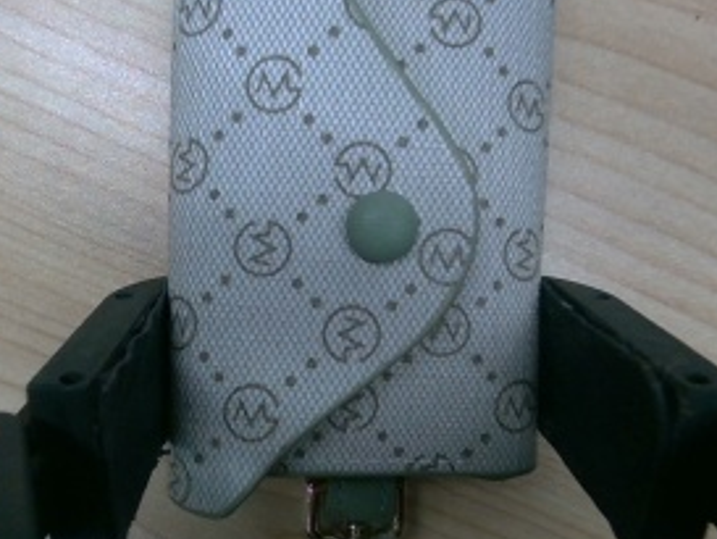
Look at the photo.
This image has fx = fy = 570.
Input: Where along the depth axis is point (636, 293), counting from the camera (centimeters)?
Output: 11.8 cm
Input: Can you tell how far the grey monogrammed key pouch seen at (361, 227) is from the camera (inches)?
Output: 3.0 in
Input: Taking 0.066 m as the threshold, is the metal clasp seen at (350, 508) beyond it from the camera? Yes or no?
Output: Yes
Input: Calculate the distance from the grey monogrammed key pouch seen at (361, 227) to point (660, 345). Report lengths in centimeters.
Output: 4.0 cm
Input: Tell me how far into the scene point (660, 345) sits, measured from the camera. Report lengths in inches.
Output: 2.9 in
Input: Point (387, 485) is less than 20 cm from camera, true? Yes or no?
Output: Yes
